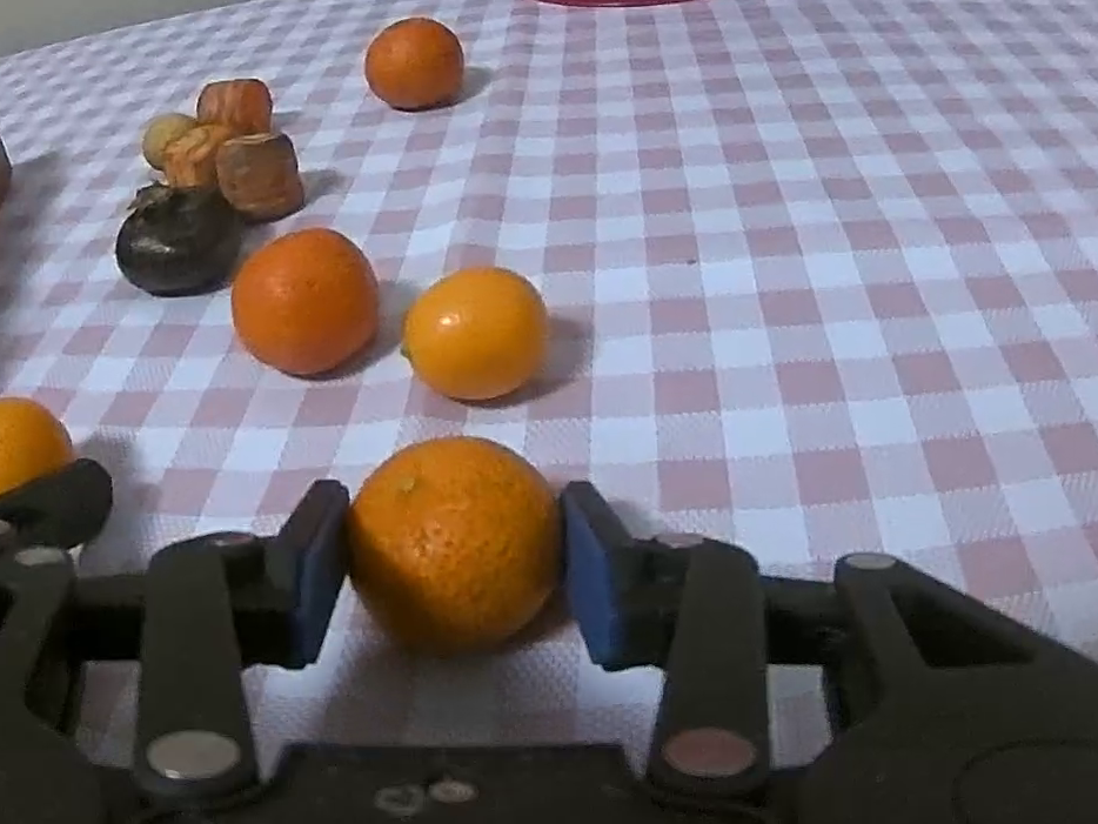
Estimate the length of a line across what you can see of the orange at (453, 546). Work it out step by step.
Physical size ≈ 3.4 cm
Edges: (453, 437), (453, 652)
Size in pixels = 652 − 437 = 215 px
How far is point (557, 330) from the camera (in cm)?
22.6
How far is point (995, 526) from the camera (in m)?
0.146
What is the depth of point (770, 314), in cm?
21.5
